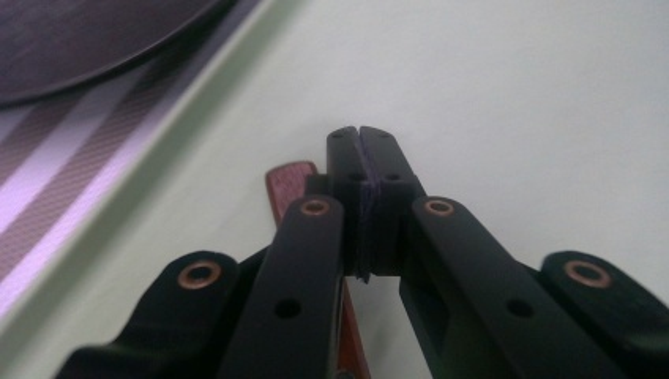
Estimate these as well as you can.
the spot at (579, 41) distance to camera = 12.2 cm
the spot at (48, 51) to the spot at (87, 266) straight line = 6.7 cm
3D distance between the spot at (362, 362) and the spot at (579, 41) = 13.2 cm
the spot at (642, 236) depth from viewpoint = 10.8 cm
